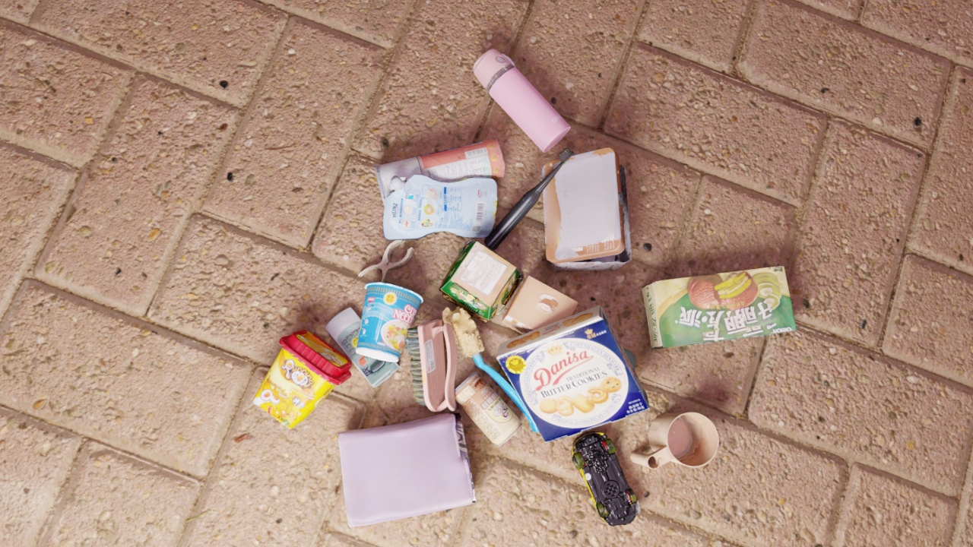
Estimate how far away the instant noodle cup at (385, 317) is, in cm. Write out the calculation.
Opposite edges: (398, 285), (377, 360)
Actual span parallel to the image plane ≈ 12.4 cm
Span in the image = √((398 − 377)² + (360 − 285)²) = 78 px
Focal length ≈ 700 px
Distance from the camera = focal length × actual span ÷ span in the image = 700 × 12.4 ÷ 78 = 111.3 cm
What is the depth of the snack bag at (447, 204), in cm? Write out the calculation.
Opposite edges: (383, 207), (496, 207)
Actual span parallel to the image plane ≈ 18.9 cm
Span in the image = 496 − 383 = 113 px
Distance from the camera = focal length × actual span ÷ span in the image = 700 × 18.9 ÷ 113 = 117.1 cm
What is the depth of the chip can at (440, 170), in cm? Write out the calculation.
Opposite edges: (377, 180), (503, 158)
Actual span parallel to the image plane ≈ 22.0 cm
Span in the image = √((503 − 377)² + (180 − 158)²) = 128 px
Distance from the camera = focal length × actual span ÷ span in the image = 700 × 22.0 ÷ 128 = 120.3 cm
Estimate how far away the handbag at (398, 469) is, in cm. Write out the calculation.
Opposite edges: (342, 481), (468, 457)
Actual span parallel to the image plane ≈ 20.1 cm
Span in the image = √((468 − 342)² + (481 − 457)²) = 128 px
Distance from the camera = focal length × actual span ÷ span in the image = 700 × 20.1 ÷ 128 = 109.9 cm
